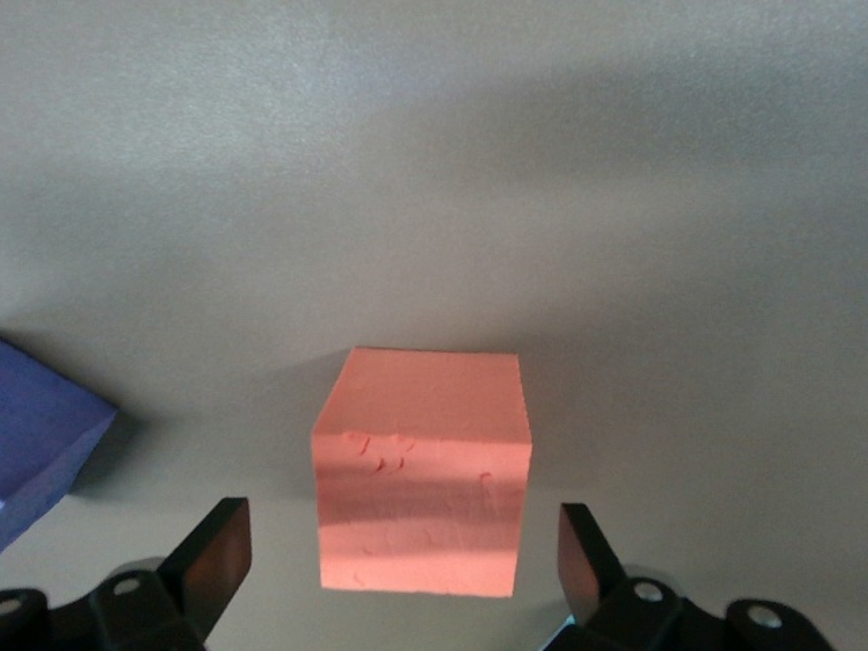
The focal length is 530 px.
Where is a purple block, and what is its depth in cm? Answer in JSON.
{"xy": [56, 421], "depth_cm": 19.9}
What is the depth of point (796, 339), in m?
0.190
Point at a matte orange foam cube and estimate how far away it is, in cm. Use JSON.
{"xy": [423, 433], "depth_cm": 15.0}
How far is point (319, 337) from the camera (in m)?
0.201
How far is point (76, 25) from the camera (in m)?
0.163
